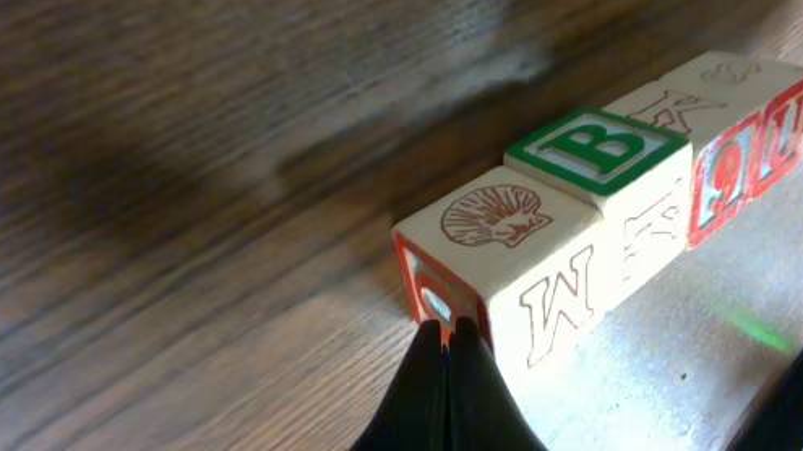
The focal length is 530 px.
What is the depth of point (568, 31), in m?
0.12
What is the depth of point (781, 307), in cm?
30.4
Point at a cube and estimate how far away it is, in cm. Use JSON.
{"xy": [506, 253], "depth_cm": 9.4}
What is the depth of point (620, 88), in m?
0.14
